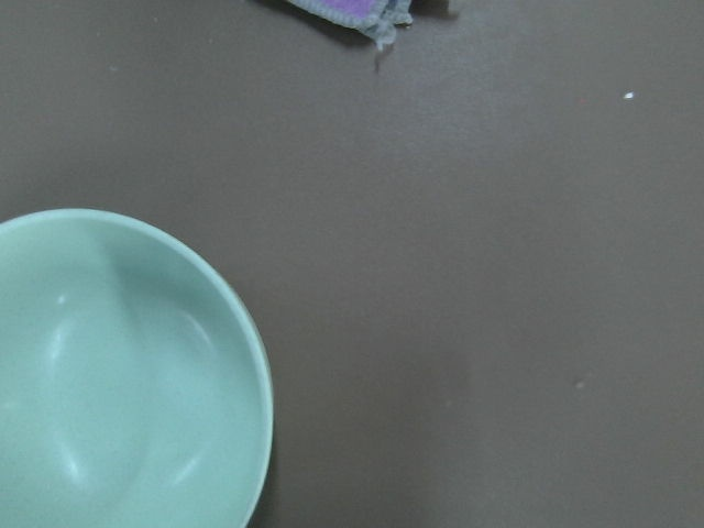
Query: depth of the point at (204, 145)
A rough figure will do.
Result: 9 inches
Query: Give me the range from the camera to the point at (477, 135). A rough figure will do.
Result: 9 inches
Query: How far does the point at (79, 84) sit from the point at (479, 175)? A rough figure will do.
Result: 7 inches
Query: the depth at the point at (79, 84)? A rough figure will do.
Result: 9 inches
Query: If you measured straight from the point at (429, 393) to the point at (204, 145) with a ruler, what would you get? A rough figure will do.
Result: 6 inches
Query: For this image, determine the depth of the point at (645, 450). A rough figure will do.
Result: 8 inches
